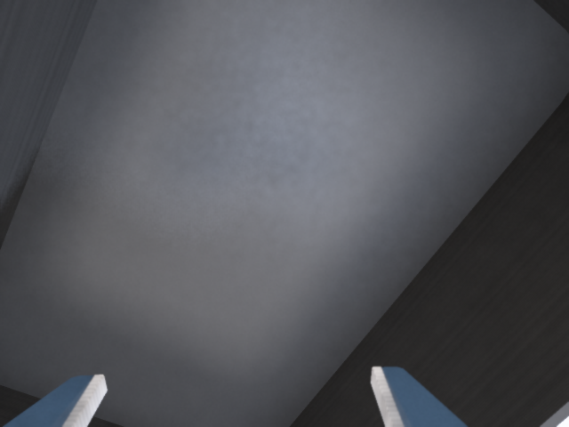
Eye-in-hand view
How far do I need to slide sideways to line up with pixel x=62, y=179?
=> 8 centimetres to the left
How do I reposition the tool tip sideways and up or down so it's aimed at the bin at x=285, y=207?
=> 1 centimetre to the right, then 2 centimetres up
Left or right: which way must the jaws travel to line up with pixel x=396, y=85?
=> right
